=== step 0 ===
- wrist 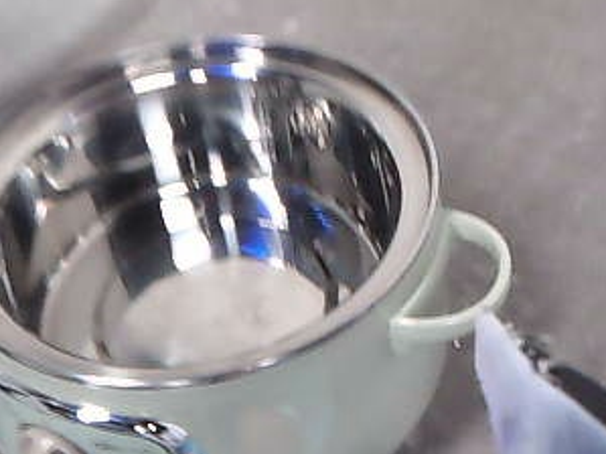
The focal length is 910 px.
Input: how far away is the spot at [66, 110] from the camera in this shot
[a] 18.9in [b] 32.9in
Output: a
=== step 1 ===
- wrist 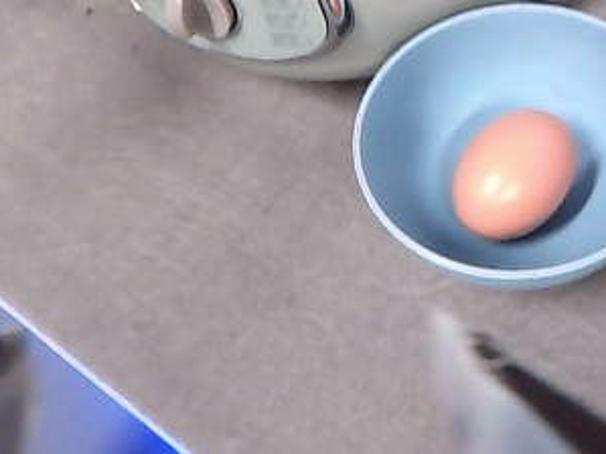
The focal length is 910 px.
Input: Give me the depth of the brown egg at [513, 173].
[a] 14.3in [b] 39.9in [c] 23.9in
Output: a
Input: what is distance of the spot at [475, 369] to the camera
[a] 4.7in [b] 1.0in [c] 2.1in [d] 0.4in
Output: a
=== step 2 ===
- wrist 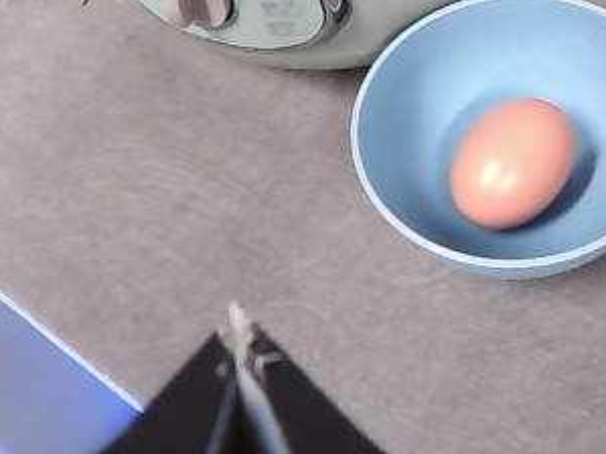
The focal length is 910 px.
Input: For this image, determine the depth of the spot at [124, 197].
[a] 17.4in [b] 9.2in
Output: a
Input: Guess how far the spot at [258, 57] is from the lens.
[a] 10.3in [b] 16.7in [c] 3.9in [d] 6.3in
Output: b
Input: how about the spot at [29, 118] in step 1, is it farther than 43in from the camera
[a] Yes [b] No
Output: b
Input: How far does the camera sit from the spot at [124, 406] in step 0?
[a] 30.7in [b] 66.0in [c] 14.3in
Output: c
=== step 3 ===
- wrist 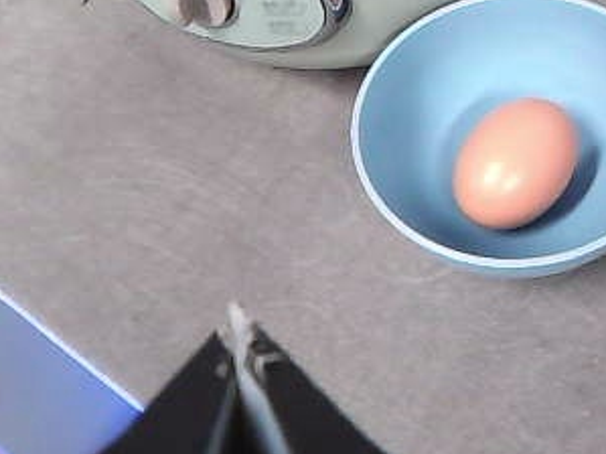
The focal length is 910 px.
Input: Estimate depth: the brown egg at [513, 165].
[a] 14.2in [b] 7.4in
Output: a
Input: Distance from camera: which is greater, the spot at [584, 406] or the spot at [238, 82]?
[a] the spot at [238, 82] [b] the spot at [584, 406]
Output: a
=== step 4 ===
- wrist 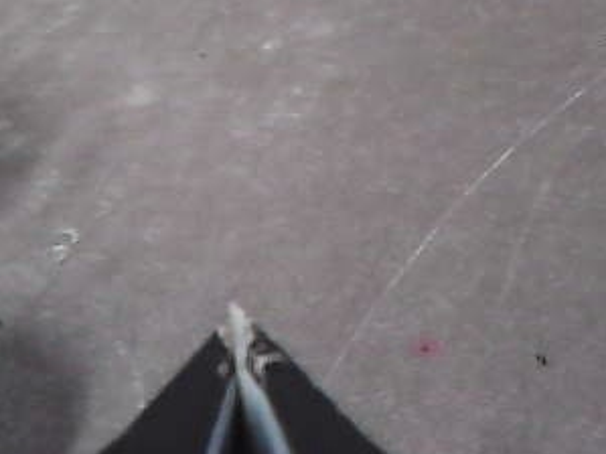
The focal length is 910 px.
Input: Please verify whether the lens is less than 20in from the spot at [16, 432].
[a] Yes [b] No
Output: a
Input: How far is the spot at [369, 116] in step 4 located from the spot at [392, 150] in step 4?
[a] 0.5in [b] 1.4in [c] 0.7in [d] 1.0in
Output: b
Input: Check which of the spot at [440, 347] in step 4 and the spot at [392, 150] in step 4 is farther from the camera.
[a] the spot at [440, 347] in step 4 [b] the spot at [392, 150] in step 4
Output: b
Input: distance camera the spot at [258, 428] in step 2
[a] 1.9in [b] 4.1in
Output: b
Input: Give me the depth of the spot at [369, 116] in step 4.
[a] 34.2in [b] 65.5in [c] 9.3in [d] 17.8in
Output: d
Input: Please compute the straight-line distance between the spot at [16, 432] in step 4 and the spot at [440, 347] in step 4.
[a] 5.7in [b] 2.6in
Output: a
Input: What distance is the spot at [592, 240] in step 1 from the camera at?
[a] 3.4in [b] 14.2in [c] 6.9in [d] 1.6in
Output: b
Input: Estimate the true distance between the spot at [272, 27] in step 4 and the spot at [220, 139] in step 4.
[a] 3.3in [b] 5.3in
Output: b
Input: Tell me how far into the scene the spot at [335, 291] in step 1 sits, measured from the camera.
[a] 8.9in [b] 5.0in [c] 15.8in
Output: c
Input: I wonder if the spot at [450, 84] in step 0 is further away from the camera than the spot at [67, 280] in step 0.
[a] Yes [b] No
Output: a
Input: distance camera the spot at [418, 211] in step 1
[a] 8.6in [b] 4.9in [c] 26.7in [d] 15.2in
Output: d
